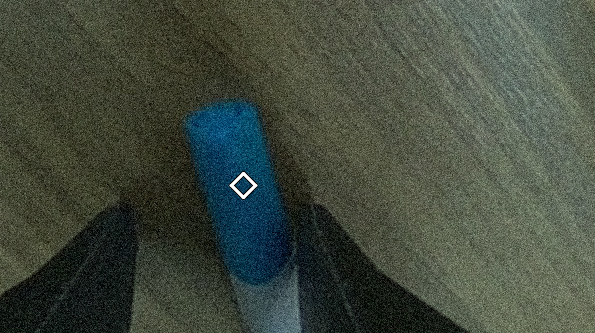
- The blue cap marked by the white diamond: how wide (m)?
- 0.013 m
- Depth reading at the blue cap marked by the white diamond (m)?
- 0.139 m
